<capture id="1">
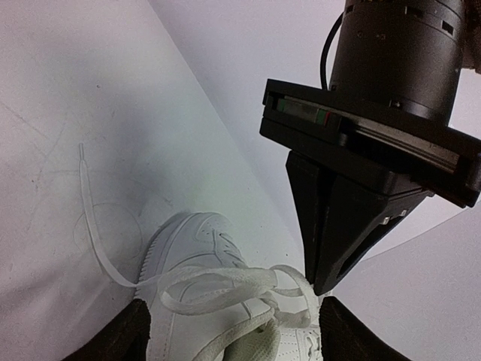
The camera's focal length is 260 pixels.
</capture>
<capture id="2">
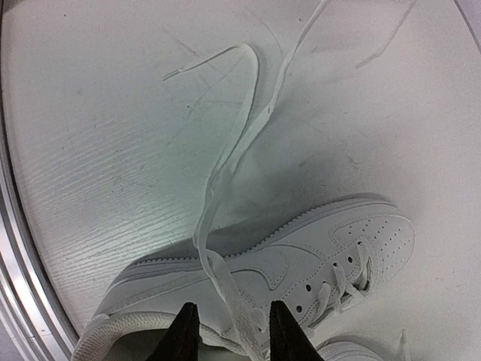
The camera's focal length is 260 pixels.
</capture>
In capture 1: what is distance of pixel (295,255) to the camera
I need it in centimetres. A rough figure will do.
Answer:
71 cm.
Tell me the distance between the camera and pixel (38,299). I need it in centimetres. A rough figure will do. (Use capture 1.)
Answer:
12 cm.
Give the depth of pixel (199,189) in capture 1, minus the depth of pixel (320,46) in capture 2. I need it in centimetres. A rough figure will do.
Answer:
15 cm.
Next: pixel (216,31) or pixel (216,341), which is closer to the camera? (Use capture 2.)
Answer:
Pixel (216,341).
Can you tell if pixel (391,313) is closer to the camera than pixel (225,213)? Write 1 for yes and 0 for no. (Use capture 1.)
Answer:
0
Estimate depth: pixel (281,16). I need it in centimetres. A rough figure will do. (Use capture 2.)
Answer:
23 cm.
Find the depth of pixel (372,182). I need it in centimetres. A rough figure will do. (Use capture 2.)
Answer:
24 cm.
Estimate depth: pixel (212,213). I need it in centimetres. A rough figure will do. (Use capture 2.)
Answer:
22 cm.
